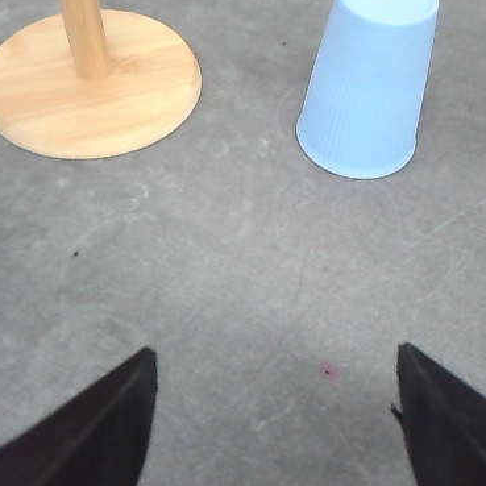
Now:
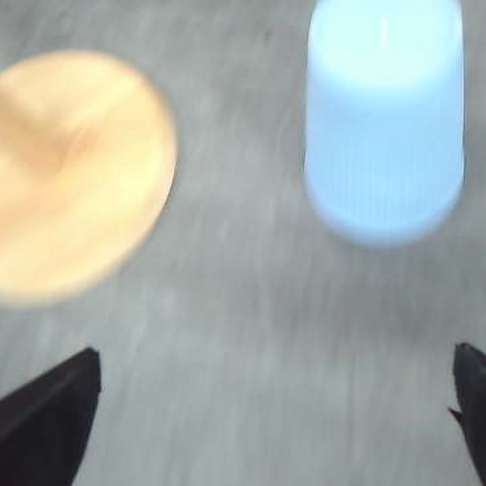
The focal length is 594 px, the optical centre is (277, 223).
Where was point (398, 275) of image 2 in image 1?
[354, 203]
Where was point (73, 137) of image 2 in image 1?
[121, 62]
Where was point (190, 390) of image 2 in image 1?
[174, 243]
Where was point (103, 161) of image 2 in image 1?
[142, 80]
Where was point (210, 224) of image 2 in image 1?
[215, 143]
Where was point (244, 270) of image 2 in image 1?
[236, 177]
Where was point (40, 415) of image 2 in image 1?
on the gripper
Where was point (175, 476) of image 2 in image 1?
[148, 297]
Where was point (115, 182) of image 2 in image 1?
[148, 95]
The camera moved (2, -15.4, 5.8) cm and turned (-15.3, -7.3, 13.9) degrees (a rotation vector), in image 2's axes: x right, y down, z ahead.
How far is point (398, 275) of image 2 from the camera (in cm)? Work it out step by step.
In image 1: (354, 203)
Lens distortion: small
Without the rotation = (354, 203) rotated by (15.3, 7.3, -13.9) degrees = (410, 8)
Shift in y = 8 - 275 = -267 px
Pixels from centre = 8 - 223 = -215 px
Depth = (focal length × move down - pixels from centre × move ahead) / shift = (594 × (-15.4) - (-215) × 5.8) / (-267) = (-9147.6 - (-1247)) / (-267) = -7900.6 / (-267) = 29.6 cm
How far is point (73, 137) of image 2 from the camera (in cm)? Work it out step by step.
In image 1: (121, 62)
Lens distortion: small
Without the rotation = (121, 62) rotated by (15.3, 7.3, -13.9) degrees = (131, -78)
Shift in y = -78 - 137 = -215 px
Pixels from centre = -78 - 223 = -301 px
Depth = (focal length × move down - pixels from centre × move ahead) / shift = (594 × (-15.4) - (-301) × 5.8) / (-215) = (-9147.6 - (-1745.8)) / (-215) = -7401.8 / (-215) = 34.4 cm
